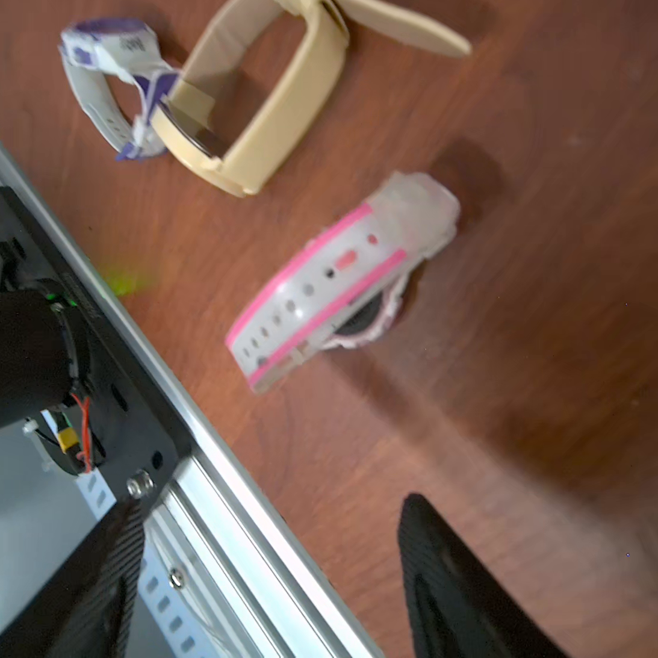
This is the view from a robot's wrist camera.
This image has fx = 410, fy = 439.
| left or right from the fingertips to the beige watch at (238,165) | left |
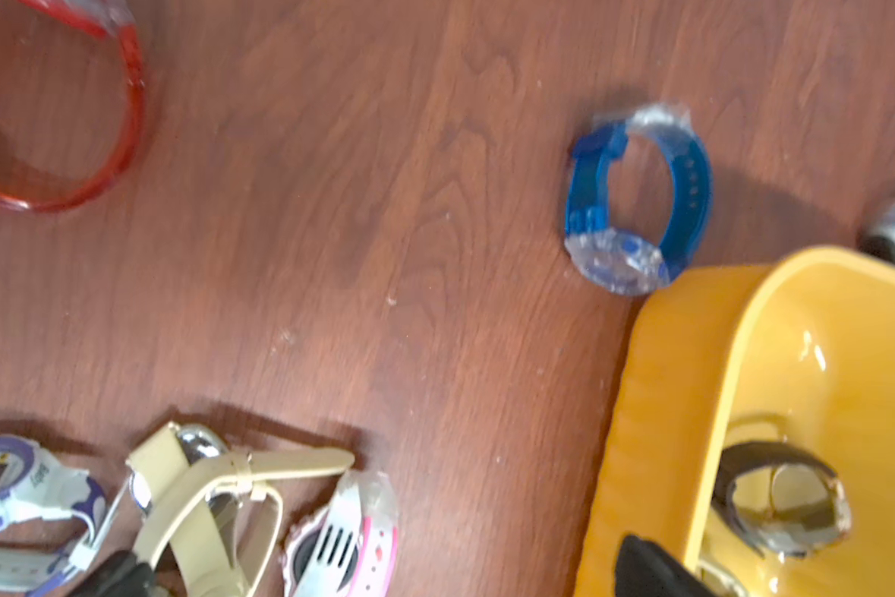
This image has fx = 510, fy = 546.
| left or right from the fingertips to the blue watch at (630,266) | right |
